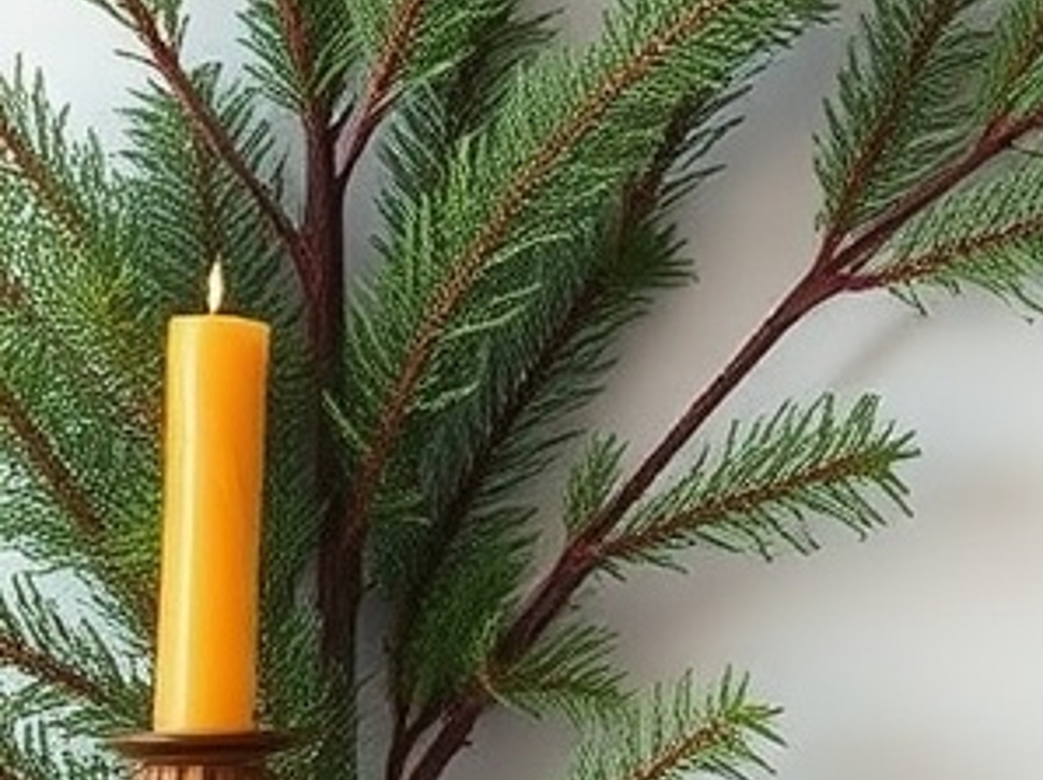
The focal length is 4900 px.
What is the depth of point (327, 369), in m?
1.776
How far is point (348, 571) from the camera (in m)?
1.771
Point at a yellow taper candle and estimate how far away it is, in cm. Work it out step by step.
Pixel: (208, 522)
Edges: (201, 729), (218, 271)
Size in the image = √((218 − 201)² + (729 − 271)²) = 458 px
True size ≈ 15.5 cm
Depth = focal length × true size ÷ size in the image = 4900 × 15.5 ÷ 458 = 165.8 cm
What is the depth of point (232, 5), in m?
1.820
